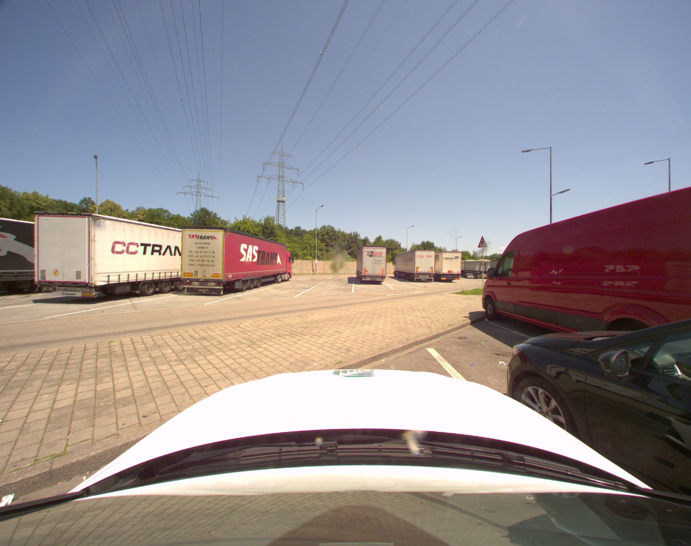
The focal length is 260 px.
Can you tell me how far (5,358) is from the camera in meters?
4.03

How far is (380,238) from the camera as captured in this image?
70057 millimetres

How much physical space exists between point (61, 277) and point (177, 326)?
366 inches

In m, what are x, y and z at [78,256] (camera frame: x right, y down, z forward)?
(-11.95, -0.65, 11.35)

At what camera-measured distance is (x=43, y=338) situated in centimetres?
591

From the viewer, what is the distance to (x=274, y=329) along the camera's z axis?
6237 millimetres

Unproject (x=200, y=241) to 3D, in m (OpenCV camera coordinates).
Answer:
(-8.67, -1.70, 15.01)

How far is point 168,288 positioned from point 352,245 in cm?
4589

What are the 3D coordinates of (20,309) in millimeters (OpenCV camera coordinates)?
(-13149, 1508, 10310)

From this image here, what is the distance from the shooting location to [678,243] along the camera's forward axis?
10.3 feet

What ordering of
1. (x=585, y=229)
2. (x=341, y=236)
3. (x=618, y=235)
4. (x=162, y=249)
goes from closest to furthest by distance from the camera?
(x=618, y=235) < (x=585, y=229) < (x=162, y=249) < (x=341, y=236)

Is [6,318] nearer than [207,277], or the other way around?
[6,318]

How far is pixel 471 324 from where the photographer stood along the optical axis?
291 inches

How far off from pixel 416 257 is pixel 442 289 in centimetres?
1190

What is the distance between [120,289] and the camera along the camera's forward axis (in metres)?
12.9

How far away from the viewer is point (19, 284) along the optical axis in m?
14.3

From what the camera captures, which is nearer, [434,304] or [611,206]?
[611,206]

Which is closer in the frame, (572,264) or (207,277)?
(572,264)

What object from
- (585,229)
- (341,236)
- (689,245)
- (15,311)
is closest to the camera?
(689,245)

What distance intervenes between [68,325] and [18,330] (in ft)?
3.08

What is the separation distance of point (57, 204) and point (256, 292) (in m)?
107

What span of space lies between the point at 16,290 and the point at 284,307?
57.6 feet

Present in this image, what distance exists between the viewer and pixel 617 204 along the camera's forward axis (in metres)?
3.99
